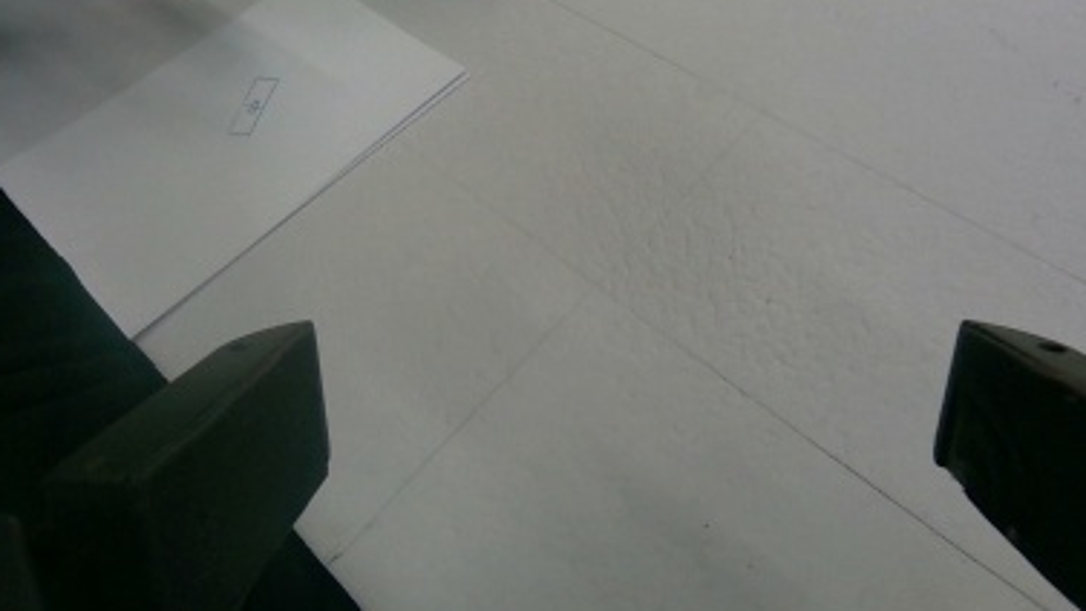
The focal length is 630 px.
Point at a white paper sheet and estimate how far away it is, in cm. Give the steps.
Position in the image: (154, 188)
Edges: (65, 253), (373, 16)
Apparent size = sqrt((373 - 65)**2 + (253 - 16)**2) = 389 px
Actual size ~ 14.5 cm
Distance = focal length * actual size / apparent size = 630 * 14.5 / 389 = 23.5 cm
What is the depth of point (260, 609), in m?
0.153
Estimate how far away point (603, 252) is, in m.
0.200
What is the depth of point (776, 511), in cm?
16.0
